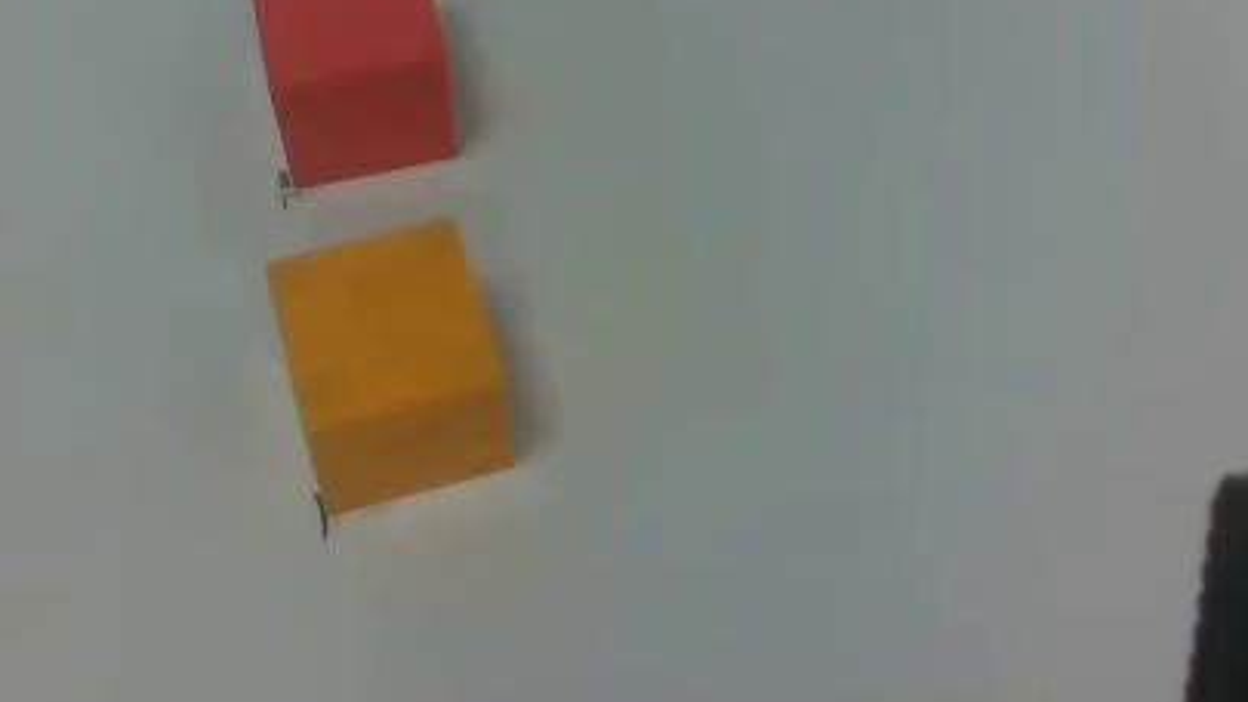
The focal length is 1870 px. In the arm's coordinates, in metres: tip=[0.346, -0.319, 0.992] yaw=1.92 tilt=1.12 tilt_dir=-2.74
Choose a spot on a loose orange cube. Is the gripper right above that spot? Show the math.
Loose orange cube: pixel (386, 361)
Where the gripper would land: below the image
Gap right in the image ~ -0.032 m
Gap up in the image ~ 0.153 m
Image right, in the arm's axes = (cos(yaw), sin(yaw)) = (cos(1.92), sin(1.92)) = (-0.342, 0.940)
Image up, in the arm's axes = (-sin(yaw), cos(yaw)) = (-0.940, -0.342)
Move = gap right * image right + gap up * image up = -0.032 * (-0.342, 0.940) + 0.153 * (-0.940, -0.342) = (-0.133, -0.082) m
New position = tip + move = (0.346, -0.319) + (-0.133, -0.082) = (0.213, -0.401) m
Distance to move = sqrt((-0.133)**2 + (-0.082)**2) = 0.156 m
Lined up (within 0.02 m)? 0.156 >= 0.02, so no
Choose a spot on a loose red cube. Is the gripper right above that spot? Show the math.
Loose red cube: pixel (352, 47)
Where the gripper would land: below the image
Gap right in the image ~ -0.039 m
Gap up in the image ~ 0.231 m
Image right, in the arm's axes = (cos(yaw), sin(yaw)) = (cos(1.92), sin(1.92)) = (-0.342, 0.940)
Image up, in the arm's axes = (-sin(yaw), cos(yaw)) = (-0.940, -0.342)
Move = gap right * image right + gap up * image up = -0.039 * (-0.342, 0.940) + 0.231 * (-0.940, -0.342) = (-0.204, -0.116) m
New position = tip + move = (0.346, -0.319) + (-0.204, -0.116) = (0.142, -0.435) m
Distance to move = sqrt((-0.204)**2 + (-0.116)**2) = 0.235 m
Lined up (within 0.02 m)? 0.235 >= 0.02, so no
